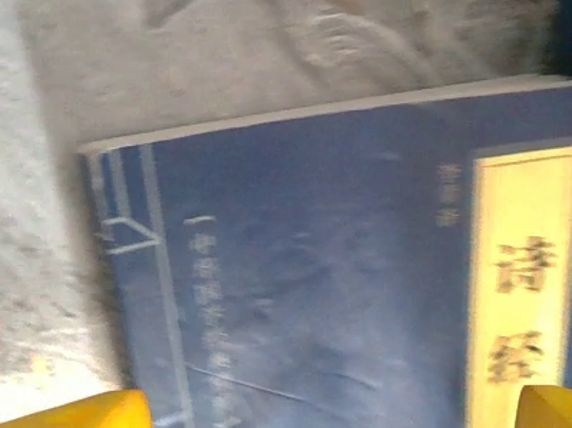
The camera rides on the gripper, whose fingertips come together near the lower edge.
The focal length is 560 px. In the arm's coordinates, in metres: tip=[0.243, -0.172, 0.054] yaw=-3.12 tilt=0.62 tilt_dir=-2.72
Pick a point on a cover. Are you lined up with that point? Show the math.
Cover: pixel (359, 308)
Spot straight below the gripper: (247, 347)
Offset right in the image ≈ 0.027 m
Offset up in the image ≈ 0.003 m
Image right, in the arm's axes = (cos(yaw), sin(yaw)) = (cos(-3.12), sin(-3.12)) = (-1.000, -0.022)
Image up, in the arm's axes = (-sin(yaw), cos(yaw)) = (0.022, -1.000)
Move = offset right * image right + offset up * image up = 0.027 * (-1.000, -0.022) + 0.003 * (0.022, -1.000) = (-0.027, -0.004) m
Target = tip + move = (0.243, -0.172) + (-0.027, -0.004) = (0.216, -0.176) m
Distance to move = sqrt((-0.027)^2 + (-0.004)^2) = 0.027 m
Lined up (within 0.02 m)? 0.027 >= 0.02, so no
